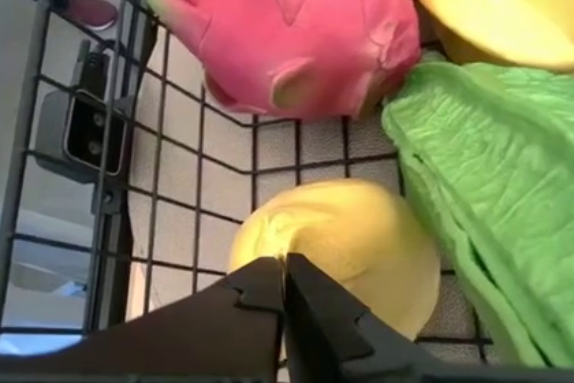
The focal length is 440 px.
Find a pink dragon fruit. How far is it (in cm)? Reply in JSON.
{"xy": [294, 22], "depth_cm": 15.5}
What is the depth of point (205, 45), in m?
0.180
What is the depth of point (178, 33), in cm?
18.9
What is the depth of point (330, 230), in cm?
12.3
